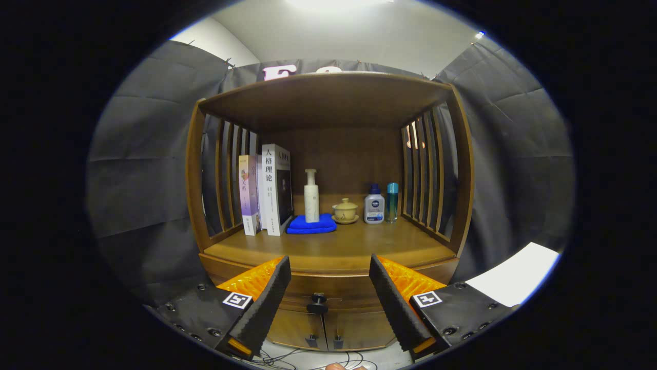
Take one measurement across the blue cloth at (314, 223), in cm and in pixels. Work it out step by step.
Real size ~ 12.2 cm
Edge pixels: (289, 225), (334, 222)
Size in the image = sqrt((334 - 289)**2 + (225 - 222)**2) = 45 px
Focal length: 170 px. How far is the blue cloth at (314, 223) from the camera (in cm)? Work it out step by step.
Depth = focal length * real size / size in the image = 170 * 12.2 / 45 = 46.1 cm
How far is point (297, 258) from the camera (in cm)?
29.1
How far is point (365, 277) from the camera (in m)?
0.234
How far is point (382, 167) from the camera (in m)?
0.569
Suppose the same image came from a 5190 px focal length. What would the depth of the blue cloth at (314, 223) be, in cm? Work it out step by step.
Depth = focal length * real size / size in the image = 5190 * 12.2 / 45 = 1407.1 cm
